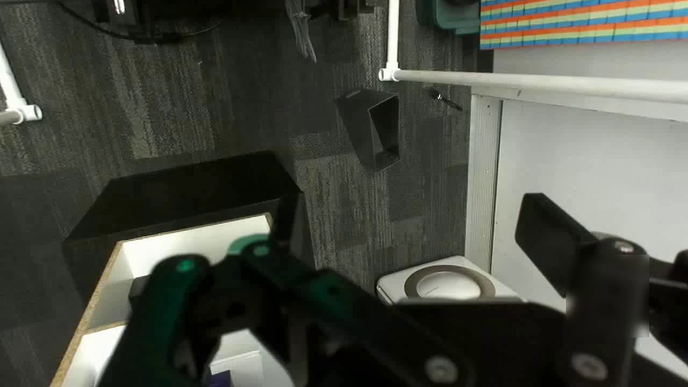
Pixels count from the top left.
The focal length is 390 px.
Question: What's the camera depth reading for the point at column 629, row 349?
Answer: 7.1 cm

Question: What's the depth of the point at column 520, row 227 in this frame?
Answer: 16.2 cm

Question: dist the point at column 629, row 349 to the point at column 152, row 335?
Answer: 9.1 cm

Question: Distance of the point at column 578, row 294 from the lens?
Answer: 8.9 cm

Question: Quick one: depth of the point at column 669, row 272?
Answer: 11.3 cm

